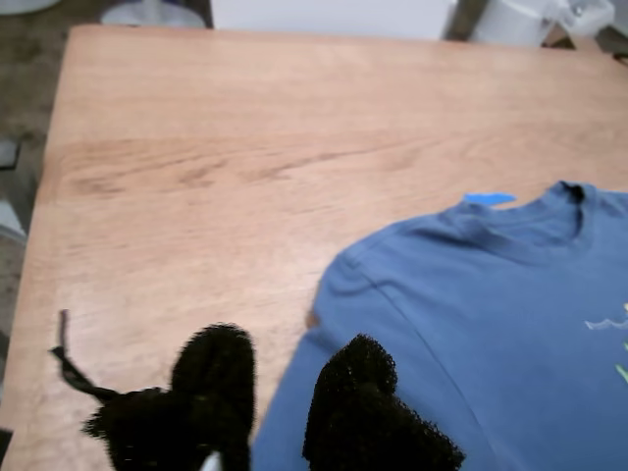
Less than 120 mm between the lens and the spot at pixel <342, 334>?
No
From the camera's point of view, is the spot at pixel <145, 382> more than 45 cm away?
No
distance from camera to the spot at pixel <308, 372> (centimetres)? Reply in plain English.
Relative to the camera, the spot at pixel <308, 372> sits at a depth of 24.1 cm.
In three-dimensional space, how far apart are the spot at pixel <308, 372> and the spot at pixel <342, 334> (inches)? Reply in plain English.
The segment joining the spot at pixel <308, 372> and the spot at pixel <342, 334> has a length of 1.5 in.
